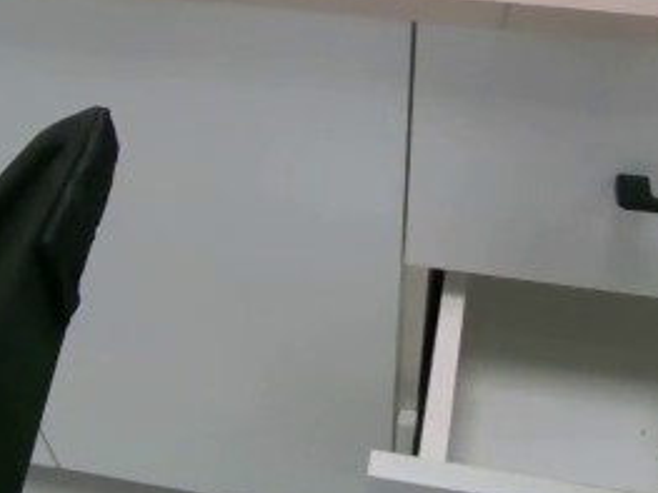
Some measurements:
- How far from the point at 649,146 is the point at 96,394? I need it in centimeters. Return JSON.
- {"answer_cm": 56.4}
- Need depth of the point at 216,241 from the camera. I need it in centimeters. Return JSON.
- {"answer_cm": 61.9}
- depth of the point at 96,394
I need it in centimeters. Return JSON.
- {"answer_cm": 80.6}
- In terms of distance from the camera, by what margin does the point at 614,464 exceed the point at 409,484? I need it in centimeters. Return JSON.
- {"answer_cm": 18.2}
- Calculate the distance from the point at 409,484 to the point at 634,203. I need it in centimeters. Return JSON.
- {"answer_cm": 21.6}
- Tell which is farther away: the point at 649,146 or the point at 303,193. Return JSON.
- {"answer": "point at 303,193"}
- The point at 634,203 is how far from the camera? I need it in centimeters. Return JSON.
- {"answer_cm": 49.2}
